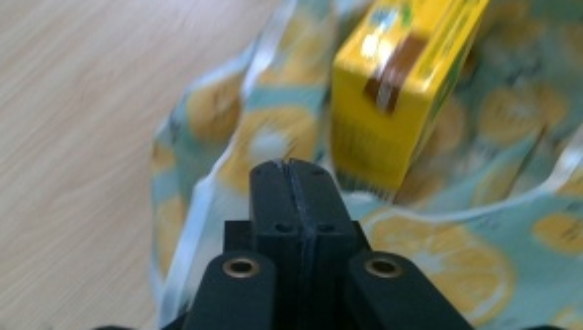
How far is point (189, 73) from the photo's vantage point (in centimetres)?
31.5

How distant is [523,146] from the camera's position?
0.854ft

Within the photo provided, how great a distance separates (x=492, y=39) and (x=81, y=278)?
0.923 feet

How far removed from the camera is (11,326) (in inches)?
9.30

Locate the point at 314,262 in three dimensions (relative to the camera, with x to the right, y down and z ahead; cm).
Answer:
(0.4, 1.8, 8.1)

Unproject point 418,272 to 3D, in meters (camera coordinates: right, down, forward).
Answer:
(0.020, 0.017, 0.073)

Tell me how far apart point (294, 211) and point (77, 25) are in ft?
1.108

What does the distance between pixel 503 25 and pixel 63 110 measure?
292 millimetres

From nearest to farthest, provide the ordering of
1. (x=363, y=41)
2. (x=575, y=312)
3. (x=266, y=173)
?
(x=266, y=173), (x=363, y=41), (x=575, y=312)

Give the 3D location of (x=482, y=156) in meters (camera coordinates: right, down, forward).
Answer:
(0.109, -0.005, 0.266)

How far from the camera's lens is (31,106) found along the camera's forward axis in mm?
312

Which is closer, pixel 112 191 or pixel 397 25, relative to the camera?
pixel 397 25

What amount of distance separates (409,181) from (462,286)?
0.069 metres

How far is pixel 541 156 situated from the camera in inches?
10.10

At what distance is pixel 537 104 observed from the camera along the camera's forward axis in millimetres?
266

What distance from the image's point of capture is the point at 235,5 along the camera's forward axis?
1.130 feet

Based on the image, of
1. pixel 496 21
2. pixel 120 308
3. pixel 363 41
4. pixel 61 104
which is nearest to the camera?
pixel 363 41

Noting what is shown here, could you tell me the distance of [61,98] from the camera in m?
0.313

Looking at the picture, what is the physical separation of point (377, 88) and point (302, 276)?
111 millimetres

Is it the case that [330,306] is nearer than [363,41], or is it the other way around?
[330,306]

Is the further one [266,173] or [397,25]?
[397,25]

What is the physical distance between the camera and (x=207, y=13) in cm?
34.3
